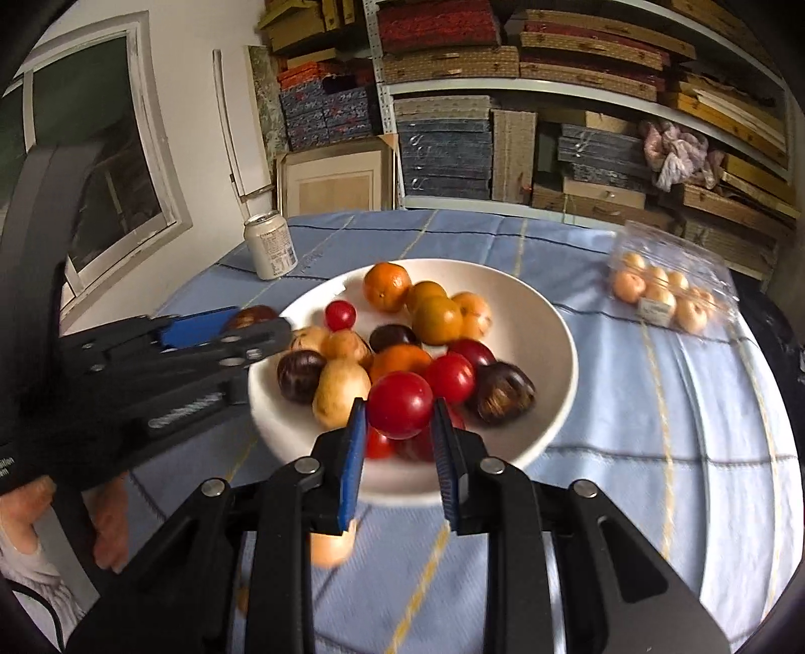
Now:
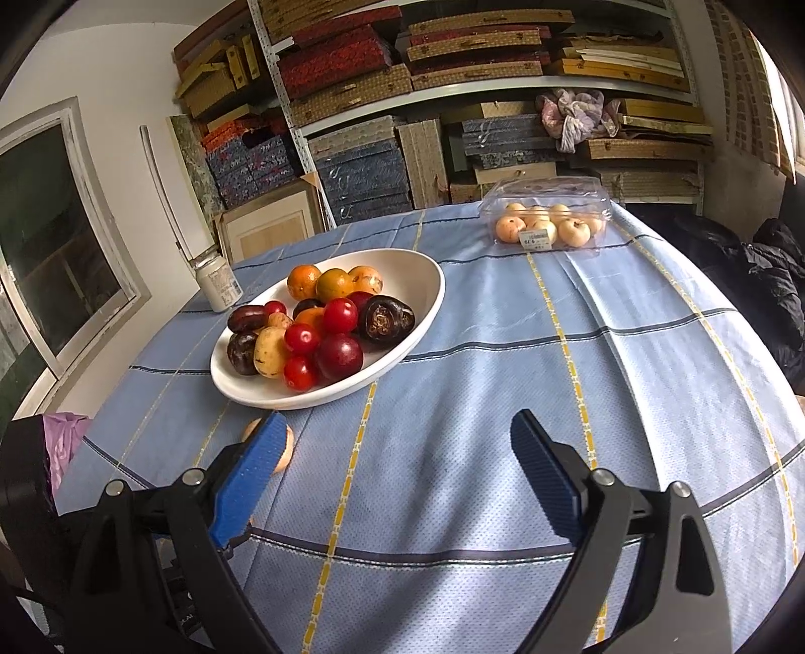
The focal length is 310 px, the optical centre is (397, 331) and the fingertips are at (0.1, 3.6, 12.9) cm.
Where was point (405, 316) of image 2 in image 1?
[528, 398]
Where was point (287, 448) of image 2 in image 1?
[347, 533]
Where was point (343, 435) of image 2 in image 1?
[420, 532]
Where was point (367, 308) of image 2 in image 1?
[487, 378]
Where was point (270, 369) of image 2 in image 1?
[336, 423]
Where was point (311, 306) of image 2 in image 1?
[401, 338]
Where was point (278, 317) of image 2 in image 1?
[350, 341]
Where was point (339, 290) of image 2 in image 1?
[444, 328]
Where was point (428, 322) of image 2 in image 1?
[561, 421]
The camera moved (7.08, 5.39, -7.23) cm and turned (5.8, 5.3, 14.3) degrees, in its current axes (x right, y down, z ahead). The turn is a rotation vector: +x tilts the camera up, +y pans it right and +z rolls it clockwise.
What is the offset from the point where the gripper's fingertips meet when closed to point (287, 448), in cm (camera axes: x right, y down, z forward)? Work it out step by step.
In image 1: (347, 533)
Lens distortion: too large to triangulate
Estimated depth ≈ 19.9 cm
Right of the camera ≈ -7.8 cm
Down from the camera ≈ 8.3 cm
From the fingertips = (right, down, depth) - fingertips = (-7.8, 8.3, 19.9) - (0.1, 3.6, 12.9) = (-7.9, 4.7, 7.0) cm
Between the fingers? no
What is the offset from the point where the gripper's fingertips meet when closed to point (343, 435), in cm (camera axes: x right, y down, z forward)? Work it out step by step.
In image 1: (420, 532)
Lens distortion: too large to triangulate
Estimated depth ≈ 21.7 cm
Right of the camera ≈ -4.0 cm
Down from the camera ≈ 7.7 cm
From the fingertips = (right, down, depth) - fingertips = (-4.0, 7.7, 21.7) - (0.1, 3.6, 12.9) = (-4.1, 4.1, 8.8) cm
Between the fingers? no
